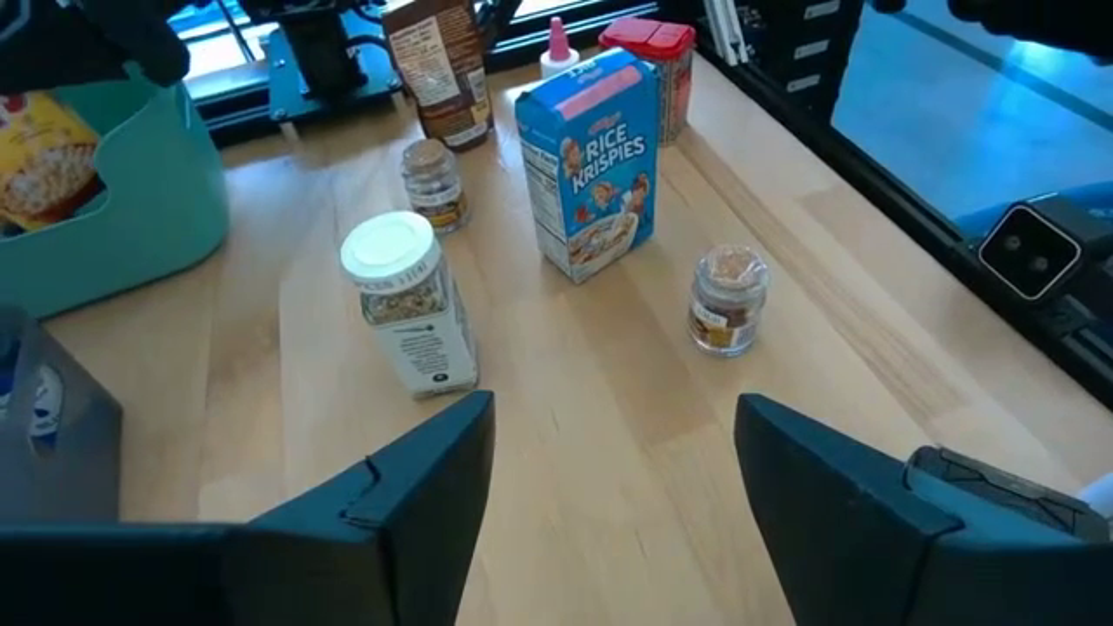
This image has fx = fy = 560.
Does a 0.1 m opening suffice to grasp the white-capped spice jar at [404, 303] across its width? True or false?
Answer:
True.
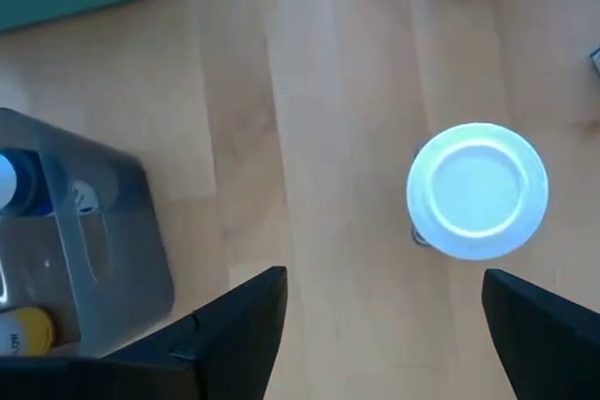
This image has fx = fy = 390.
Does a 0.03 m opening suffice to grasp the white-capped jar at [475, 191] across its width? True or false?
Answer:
False.
